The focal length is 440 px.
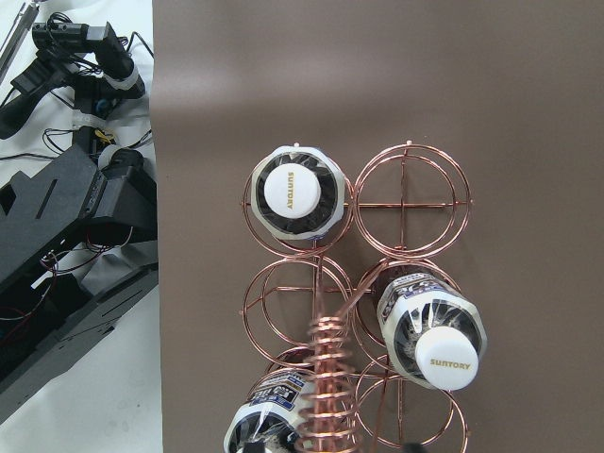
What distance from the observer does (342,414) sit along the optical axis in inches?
10.13

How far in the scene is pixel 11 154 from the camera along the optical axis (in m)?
0.626

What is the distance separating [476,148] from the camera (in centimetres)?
43.1

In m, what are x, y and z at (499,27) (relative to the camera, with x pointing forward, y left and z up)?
(0.423, -0.190, 0.194)

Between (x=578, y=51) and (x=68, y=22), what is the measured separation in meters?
0.533

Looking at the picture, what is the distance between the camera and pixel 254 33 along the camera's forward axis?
18.05 inches

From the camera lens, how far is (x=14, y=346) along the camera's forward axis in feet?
1.712

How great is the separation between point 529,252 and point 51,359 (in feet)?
1.724

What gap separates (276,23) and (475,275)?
12.86 inches

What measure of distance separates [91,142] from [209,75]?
20.6 cm

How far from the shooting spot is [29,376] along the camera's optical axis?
49.0 centimetres

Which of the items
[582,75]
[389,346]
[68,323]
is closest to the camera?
[389,346]

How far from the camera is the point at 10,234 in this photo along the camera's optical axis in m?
0.468

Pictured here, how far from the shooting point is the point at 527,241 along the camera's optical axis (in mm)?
427

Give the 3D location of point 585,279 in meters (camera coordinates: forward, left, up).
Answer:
(0.420, -0.272, -0.049)

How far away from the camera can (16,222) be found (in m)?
0.476

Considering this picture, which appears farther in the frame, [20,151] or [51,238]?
[20,151]

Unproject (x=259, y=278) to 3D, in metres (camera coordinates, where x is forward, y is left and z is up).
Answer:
(0.469, 0.046, -0.053)

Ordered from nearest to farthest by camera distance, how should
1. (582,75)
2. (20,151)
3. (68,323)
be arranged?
(582,75)
(68,323)
(20,151)

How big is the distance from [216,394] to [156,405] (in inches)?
6.72

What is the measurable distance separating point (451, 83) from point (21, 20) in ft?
1.861

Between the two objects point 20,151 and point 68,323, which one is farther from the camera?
point 20,151
